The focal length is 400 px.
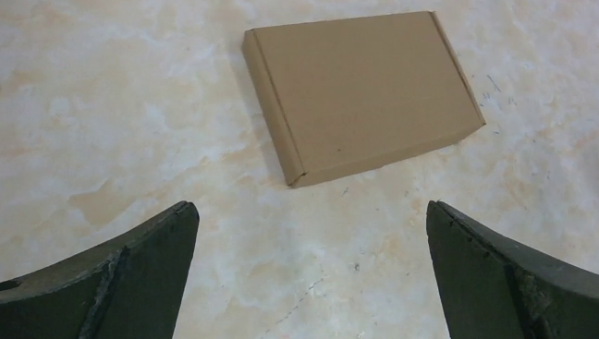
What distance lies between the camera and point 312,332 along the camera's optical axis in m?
0.306

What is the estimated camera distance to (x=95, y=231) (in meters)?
0.279

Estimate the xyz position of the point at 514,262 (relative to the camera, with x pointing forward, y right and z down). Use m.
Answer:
(0.087, 0.048, 0.021)

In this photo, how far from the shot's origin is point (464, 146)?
15.89 inches

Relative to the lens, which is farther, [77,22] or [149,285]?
[77,22]

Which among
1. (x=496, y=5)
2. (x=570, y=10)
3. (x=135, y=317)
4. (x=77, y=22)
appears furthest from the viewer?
(x=570, y=10)

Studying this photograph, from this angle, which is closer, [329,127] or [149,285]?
[149,285]

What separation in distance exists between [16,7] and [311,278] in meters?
0.308

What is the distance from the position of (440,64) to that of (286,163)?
0.610 feet

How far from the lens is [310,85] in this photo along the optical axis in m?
0.328

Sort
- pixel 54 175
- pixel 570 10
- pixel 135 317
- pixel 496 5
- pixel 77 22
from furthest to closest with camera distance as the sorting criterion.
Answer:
pixel 570 10, pixel 496 5, pixel 77 22, pixel 54 175, pixel 135 317

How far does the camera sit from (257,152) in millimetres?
332

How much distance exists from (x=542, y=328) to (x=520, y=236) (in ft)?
1.203

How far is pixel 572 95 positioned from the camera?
1.581 feet

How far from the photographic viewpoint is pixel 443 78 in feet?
1.236

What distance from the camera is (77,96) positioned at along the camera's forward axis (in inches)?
11.81

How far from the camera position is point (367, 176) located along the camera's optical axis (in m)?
0.358

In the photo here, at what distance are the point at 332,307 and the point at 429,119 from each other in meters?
0.184

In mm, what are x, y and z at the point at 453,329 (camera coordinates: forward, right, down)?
(121, 47, 49)

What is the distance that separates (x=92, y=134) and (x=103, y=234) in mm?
74

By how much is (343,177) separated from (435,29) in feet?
0.603

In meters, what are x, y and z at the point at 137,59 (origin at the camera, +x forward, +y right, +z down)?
(0.322, -0.131, -0.089)

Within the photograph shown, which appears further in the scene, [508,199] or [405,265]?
[508,199]
